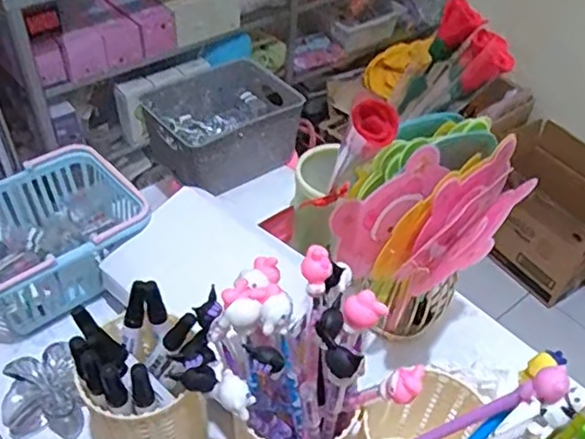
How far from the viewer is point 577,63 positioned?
1.836 meters

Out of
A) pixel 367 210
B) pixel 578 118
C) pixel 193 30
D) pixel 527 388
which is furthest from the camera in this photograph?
pixel 578 118

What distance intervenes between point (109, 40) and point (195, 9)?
0.232 m

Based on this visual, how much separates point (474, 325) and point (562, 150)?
5.218 ft

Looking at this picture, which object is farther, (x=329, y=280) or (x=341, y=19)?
(x=341, y=19)

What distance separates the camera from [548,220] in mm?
1820

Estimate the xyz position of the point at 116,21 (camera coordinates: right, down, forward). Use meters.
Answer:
(-0.392, -0.439, 1.345)

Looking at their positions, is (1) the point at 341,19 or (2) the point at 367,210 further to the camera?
(1) the point at 341,19

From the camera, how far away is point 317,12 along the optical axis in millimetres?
1828

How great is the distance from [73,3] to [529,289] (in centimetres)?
154.1

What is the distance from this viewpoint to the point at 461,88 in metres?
0.437

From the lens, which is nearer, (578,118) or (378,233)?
(378,233)

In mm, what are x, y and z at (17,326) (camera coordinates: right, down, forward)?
(-234, 91, 499)

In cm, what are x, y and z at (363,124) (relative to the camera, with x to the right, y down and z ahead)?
(3.8, -5.1, 32.3)

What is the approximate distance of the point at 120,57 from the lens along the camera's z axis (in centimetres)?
136.6

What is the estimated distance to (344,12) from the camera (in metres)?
1.871

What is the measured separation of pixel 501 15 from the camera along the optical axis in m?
1.960

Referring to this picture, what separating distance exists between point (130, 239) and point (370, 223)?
0.217m

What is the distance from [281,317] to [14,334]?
0.301 metres

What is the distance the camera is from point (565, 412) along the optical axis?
32.6cm

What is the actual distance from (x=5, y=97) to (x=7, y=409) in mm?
1536

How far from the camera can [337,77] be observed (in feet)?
6.460

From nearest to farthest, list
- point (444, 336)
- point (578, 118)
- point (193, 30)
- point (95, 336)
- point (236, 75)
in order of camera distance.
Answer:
point (95, 336) < point (444, 336) < point (236, 75) < point (193, 30) < point (578, 118)
